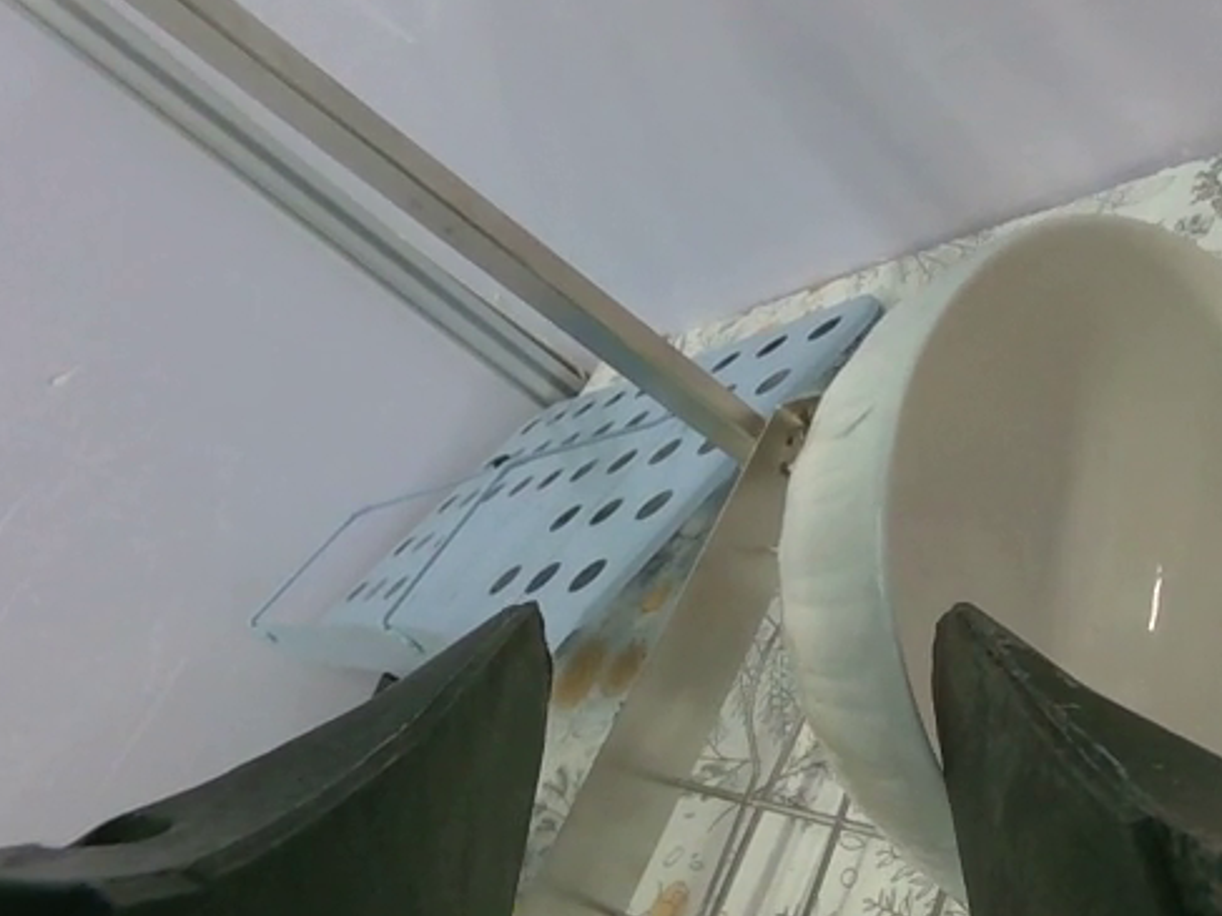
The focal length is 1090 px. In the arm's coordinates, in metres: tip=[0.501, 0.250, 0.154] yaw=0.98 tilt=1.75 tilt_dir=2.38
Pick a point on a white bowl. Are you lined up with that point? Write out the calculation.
White bowl: at (1075, 468)
Spot straight below the gripper: (806, 658)
Error right in the picture ~ 0.033 m
Error up in the picture ~ 0.056 m
Picture right, in the arm's axes = (cos(yaw), sin(yaw)) = (cos(0.98), sin(0.98)) = (0.557, 0.830)
Picture up, in the arm's axes = (-sin(yaw), cos(yaw)) = (-0.830, 0.557)
Move = error right * picture right + error up * picture up = 0.033 * (0.557, 0.830) + 0.056 * (-0.830, 0.557) = (-0.028, 0.059) m
Goal = tip + move = (0.501, 0.250) + (-0.028, 0.059) = (0.473, 0.309) m
Distance to move = sqrt((-0.028)**2 + 0.059**2) = 0.065 m
Lined up (within 0.02 m)? 0.065 >= 0.02, so no
